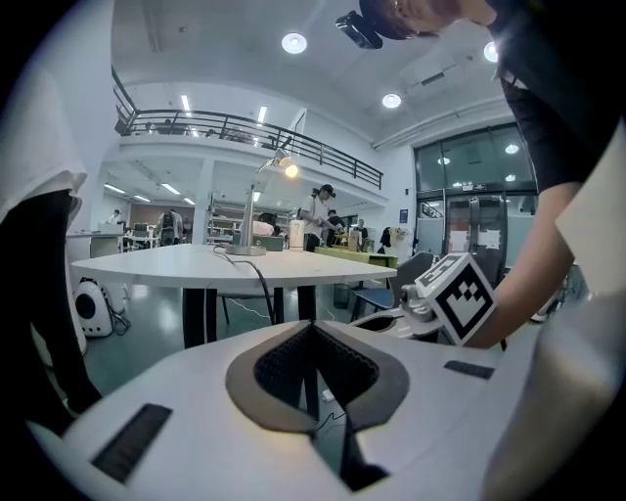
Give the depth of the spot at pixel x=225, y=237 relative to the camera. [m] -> Maybe 2.96m.
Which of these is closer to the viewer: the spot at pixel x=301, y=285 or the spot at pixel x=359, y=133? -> The spot at pixel x=301, y=285 is closer.
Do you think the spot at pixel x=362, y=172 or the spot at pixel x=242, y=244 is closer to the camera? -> Looks like the spot at pixel x=242, y=244.
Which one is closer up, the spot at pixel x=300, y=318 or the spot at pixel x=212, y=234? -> Pretty sure it's the spot at pixel x=300, y=318.
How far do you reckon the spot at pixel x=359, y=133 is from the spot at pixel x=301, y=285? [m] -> About 6.07m.
